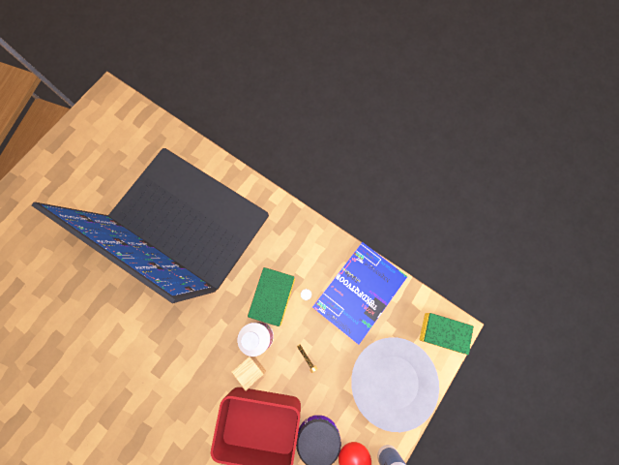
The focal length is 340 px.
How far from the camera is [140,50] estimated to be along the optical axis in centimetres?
173.0

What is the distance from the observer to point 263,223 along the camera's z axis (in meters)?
0.77

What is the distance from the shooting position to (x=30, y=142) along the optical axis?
1167 mm

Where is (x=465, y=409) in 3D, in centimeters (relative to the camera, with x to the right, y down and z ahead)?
(61.9, 70.0, 135.1)

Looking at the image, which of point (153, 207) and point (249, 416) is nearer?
point (249, 416)

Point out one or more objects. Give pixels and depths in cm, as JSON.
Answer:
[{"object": "sponge", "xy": [447, 333], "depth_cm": 68.5}, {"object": "plate", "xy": [395, 385], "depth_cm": 69.1}, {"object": "bottle", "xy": [255, 338], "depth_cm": 59.5}, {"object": "can", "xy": [318, 441], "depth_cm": 63.8}]

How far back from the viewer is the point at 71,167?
80.1 centimetres

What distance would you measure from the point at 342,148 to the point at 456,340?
1120mm

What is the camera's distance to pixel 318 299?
2.371 ft

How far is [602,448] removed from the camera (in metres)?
1.32

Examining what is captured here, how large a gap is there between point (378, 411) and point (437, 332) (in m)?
0.19

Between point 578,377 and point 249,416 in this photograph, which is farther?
point 578,377

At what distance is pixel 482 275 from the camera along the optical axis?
58.06 inches

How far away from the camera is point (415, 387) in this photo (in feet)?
2.26

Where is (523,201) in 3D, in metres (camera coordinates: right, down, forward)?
(0.977, -0.139, 1.554)

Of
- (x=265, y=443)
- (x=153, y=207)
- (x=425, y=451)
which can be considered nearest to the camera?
(x=265, y=443)

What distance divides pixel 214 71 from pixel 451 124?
3.923 ft

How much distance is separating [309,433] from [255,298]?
0.891 feet
